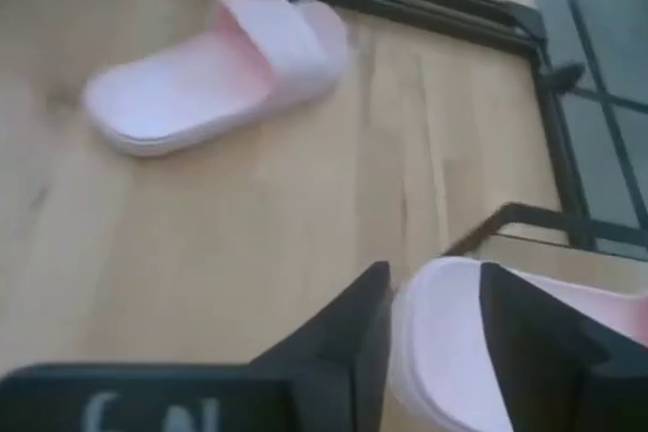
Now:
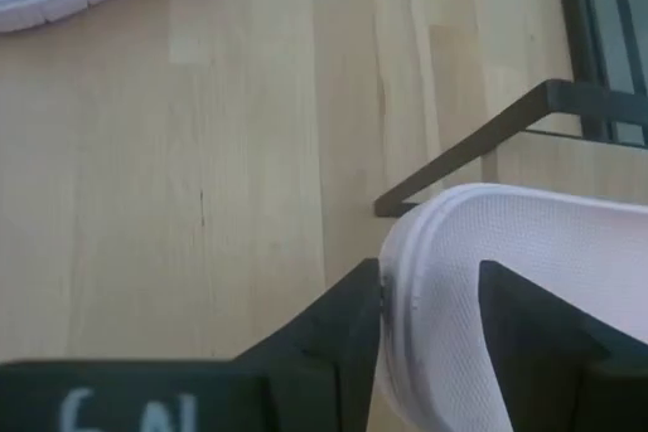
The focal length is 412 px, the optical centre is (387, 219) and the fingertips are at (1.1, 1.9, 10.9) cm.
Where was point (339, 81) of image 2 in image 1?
[372, 198]
